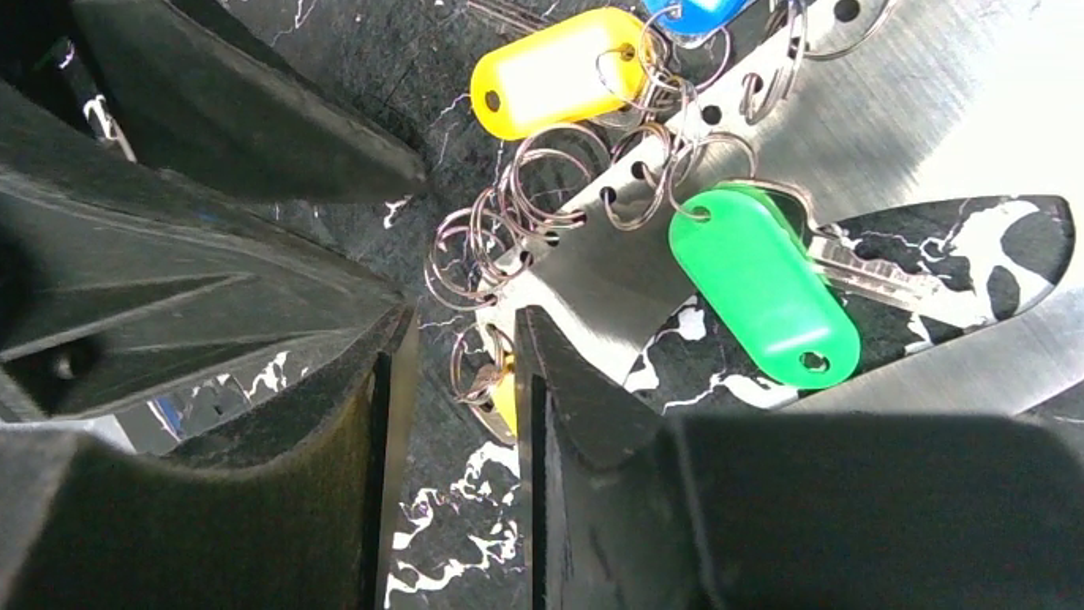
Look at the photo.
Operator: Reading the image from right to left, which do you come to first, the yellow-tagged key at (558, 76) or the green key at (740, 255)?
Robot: the green key
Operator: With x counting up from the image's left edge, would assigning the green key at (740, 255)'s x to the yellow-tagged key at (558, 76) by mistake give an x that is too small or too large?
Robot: too large
